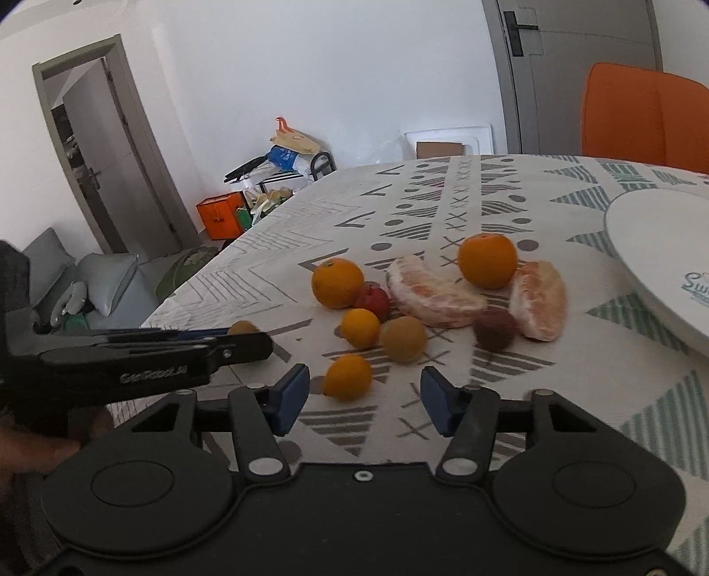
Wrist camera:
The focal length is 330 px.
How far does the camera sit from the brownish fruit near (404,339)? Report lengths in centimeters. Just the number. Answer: 18.1
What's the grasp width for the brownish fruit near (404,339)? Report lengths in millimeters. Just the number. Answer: 27
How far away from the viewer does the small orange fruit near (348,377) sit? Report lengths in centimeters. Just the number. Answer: 17.0
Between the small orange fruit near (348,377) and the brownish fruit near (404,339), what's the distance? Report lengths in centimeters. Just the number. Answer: 3.7
